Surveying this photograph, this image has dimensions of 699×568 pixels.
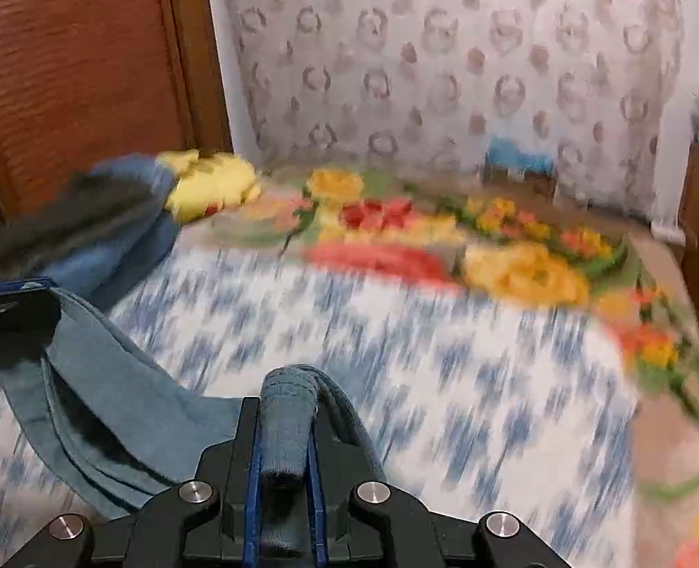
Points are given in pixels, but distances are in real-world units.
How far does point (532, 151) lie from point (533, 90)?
11.30 inches

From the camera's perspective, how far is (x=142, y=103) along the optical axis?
105.4cm

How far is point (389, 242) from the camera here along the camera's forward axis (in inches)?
41.02

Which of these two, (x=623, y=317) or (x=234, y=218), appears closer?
(x=623, y=317)

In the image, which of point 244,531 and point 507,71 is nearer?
point 244,531

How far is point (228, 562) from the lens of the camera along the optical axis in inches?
2.22

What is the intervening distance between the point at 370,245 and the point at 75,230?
77.8 cm

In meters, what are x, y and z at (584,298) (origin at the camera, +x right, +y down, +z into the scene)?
(0.525, 0.024, 0.834)

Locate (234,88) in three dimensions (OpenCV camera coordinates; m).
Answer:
(-0.602, -1.098, 2.115)

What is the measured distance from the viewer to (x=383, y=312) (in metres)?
0.381

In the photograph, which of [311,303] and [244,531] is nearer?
[244,531]

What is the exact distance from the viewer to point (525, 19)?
147.9 centimetres

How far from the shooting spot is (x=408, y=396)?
0.300 metres

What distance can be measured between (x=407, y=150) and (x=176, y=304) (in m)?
1.801

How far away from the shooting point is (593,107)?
1.553 meters

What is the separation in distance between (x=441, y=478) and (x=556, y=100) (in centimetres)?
188.9

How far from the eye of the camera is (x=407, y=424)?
0.914ft

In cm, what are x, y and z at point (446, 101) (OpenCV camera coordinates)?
(47.4, -84.3, 181.3)

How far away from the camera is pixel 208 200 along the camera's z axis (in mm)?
1096

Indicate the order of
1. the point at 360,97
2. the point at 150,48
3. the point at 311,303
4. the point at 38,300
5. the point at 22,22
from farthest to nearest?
the point at 360,97, the point at 150,48, the point at 22,22, the point at 311,303, the point at 38,300

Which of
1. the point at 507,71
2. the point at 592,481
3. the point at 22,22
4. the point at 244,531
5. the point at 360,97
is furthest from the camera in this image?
the point at 360,97

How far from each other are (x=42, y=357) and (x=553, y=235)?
46.65 inches

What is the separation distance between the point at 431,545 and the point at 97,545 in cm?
5.8
